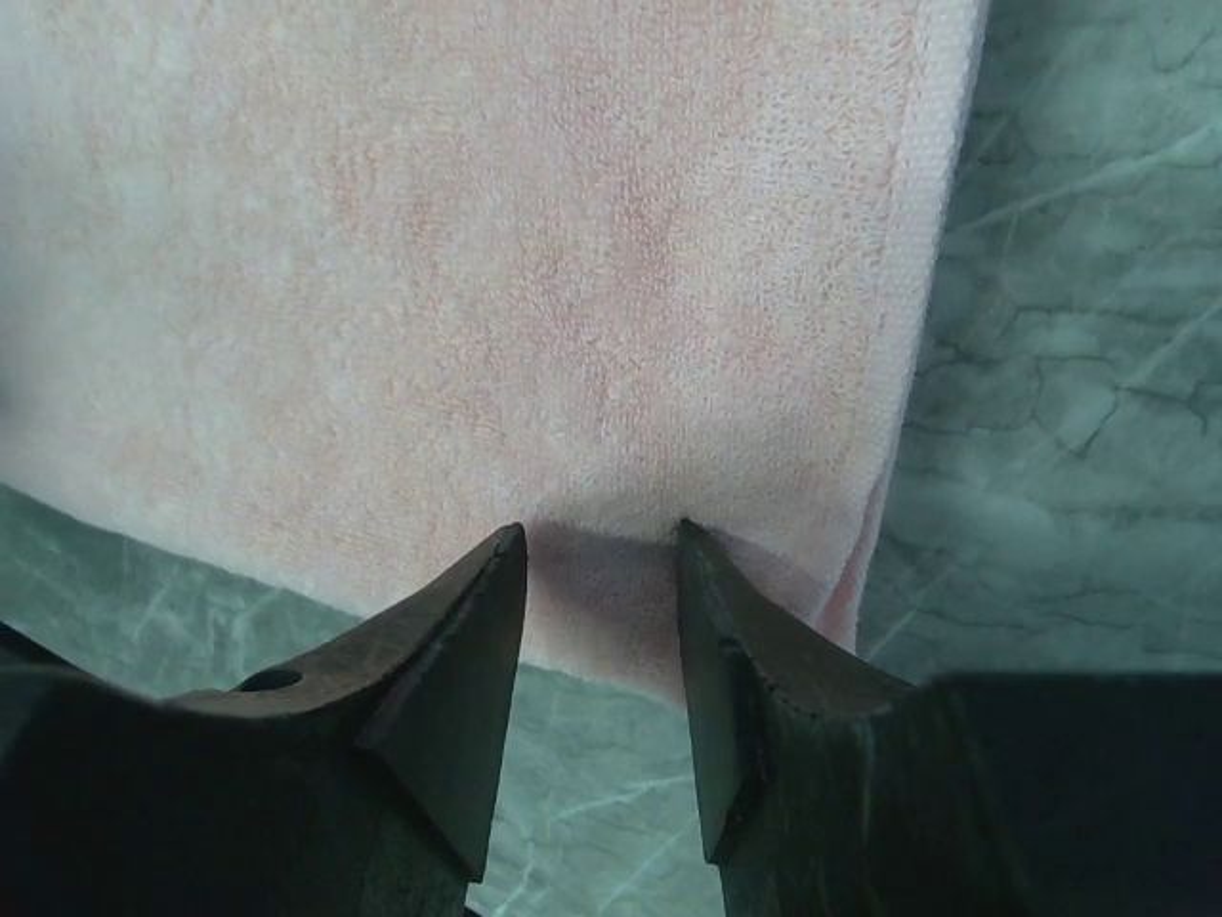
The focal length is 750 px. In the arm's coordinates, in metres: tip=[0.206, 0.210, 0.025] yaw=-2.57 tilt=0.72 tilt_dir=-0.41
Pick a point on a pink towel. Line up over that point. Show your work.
Pink towel: pixel (379, 281)
Going straight down, the gripper lands at: (622, 531)
Offset right in the picture ≈ -0.059 m
Offset up in the picture ≈ 0.050 m
Picture right, in the arm's axes = (cos(yaw), sin(yaw)) = (cos(-2.57), sin(-2.57)) = (-0.841, -0.541)
Picture up, in the arm's axes = (-sin(yaw), cos(yaw)) = (0.541, -0.841)
Move = offset right * picture right + offset up * picture up = -0.059 * (-0.841, -0.541) + 0.050 * (0.541, -0.841) = (0.077, -0.010) m
Target = tip + move = (0.206, 0.210) + (0.077, -0.010) = (0.283, 0.200) m
Distance to move = sqrt(0.077^2 + (-0.010)^2) = 0.078 m
Already lined up (within 0.02 m)? 0.078 >= 0.02, so no
